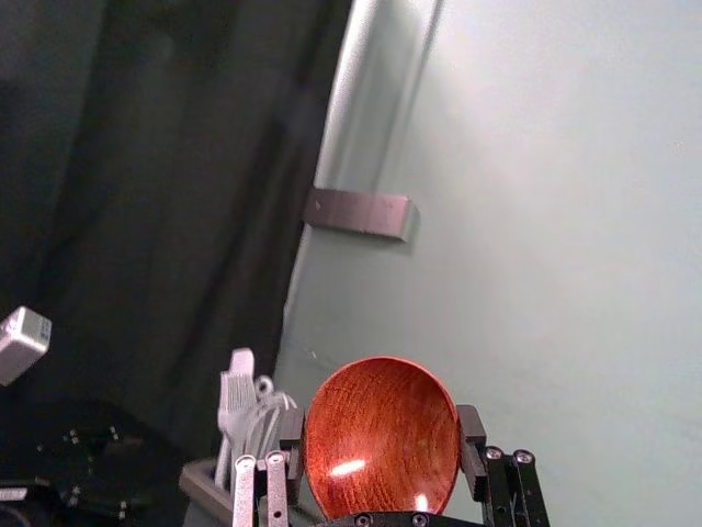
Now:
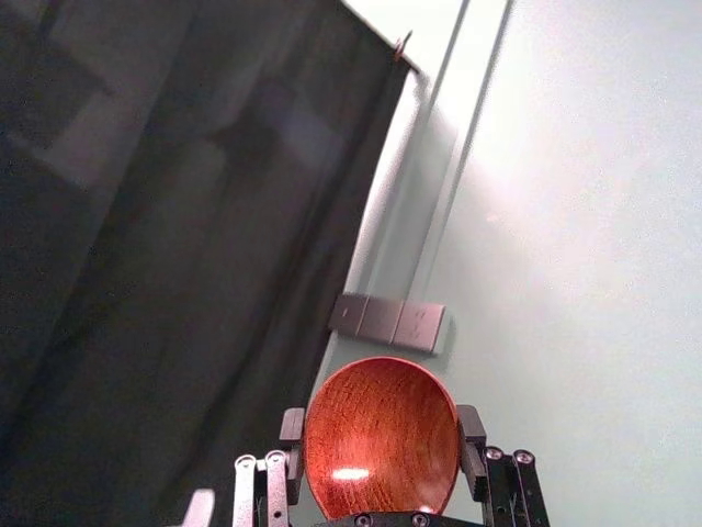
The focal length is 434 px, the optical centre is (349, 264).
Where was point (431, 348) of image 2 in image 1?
[398, 236]
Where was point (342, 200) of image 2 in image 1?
[308, 94]
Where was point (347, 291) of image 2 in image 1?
[318, 184]
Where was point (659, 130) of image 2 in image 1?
[611, 23]
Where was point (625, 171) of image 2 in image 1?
[576, 66]
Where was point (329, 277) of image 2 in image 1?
[301, 173]
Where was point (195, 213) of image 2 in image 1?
[166, 114]
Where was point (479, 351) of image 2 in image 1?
[440, 236]
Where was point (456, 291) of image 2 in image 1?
[420, 183]
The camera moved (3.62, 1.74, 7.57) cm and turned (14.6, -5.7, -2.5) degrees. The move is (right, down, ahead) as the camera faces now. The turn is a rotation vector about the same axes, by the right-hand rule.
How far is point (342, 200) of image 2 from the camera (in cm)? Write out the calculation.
In image 1: (308, 94)
Lens distortion: small
Without the rotation = (308, 94) rotated by (-14.6, 5.7, 2.5) degrees = (357, 212)
Disparity in x = 357 - 342 = 15 px
Pixels from centre = 357 - 349 = 8 px
Depth = (focal length * move right - pixels from centre * move ahead) / disparity = (434 * 3.62 - 8 * 7.57) / 15 = (1571.08 - 60.56) / 15 = 1510.52 / 15 = 100.7 cm
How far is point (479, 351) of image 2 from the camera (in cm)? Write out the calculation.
In image 1: (440, 236)
Lens distortion: small
Without the rotation = (440, 236) rotated by (-14.6, 5.7, 2.5) degrees = (487, 354)
Disparity in x = 487 - 479 = 8 px, too small to triangulate
Estimated depth: about 75.2 cm
